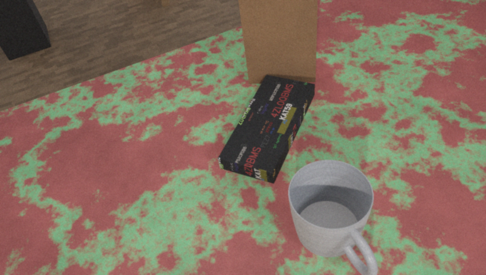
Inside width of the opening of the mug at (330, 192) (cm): 8.6
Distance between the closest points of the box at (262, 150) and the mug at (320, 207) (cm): 5.2
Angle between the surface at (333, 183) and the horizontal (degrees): 84
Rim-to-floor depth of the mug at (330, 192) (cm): 7.1
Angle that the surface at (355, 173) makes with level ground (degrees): 87
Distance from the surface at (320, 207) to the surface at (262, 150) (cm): 10.6
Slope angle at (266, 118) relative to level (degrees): 0
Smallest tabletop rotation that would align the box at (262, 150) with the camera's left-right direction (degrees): 66
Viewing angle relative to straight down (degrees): 42
